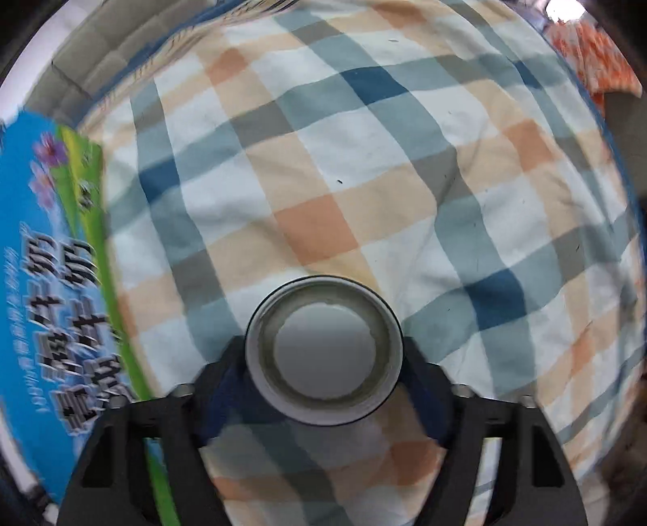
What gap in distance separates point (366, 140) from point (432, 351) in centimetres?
11.6

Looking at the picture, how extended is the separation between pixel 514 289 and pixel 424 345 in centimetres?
6.2

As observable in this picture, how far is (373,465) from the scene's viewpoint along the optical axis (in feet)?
0.384

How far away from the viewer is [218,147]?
0.128 metres

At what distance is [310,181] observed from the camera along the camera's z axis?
0.122 metres

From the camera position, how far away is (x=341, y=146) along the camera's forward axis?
12.0 cm

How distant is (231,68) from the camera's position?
12.7 cm

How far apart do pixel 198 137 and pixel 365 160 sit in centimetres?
10.7

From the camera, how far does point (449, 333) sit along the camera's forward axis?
114 mm

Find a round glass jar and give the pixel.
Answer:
[324,350]

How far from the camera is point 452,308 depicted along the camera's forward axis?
0.113 meters

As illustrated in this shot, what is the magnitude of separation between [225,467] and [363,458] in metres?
0.098

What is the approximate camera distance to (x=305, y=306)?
103mm

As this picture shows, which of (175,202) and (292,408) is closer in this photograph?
(292,408)

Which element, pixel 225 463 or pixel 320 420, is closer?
pixel 320 420

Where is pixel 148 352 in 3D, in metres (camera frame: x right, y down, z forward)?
(-0.117, 0.052, 0.133)

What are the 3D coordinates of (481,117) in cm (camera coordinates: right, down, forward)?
(9.9, -9.7, 10.8)

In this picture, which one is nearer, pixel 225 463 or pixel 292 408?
pixel 292 408
